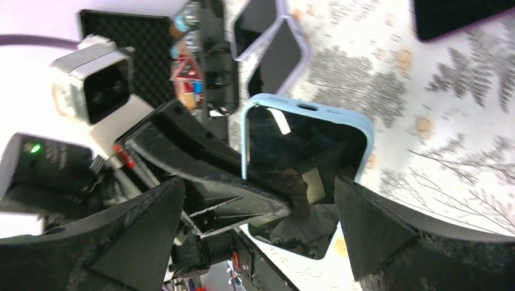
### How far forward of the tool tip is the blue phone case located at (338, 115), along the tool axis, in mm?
~23 millimeters

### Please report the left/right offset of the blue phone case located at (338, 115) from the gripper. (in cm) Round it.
right: 4 centimeters

